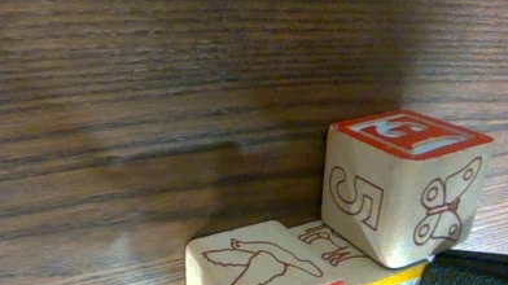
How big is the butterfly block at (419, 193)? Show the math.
Physical size ~ 4.1 cm
Endpoints: (325, 170), (476, 208)
Apparent size = sqrt((476 - 325)**2 + (208 - 170)**2) = 156 px
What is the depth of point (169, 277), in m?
0.12
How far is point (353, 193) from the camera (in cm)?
11.4
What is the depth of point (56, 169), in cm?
9.3
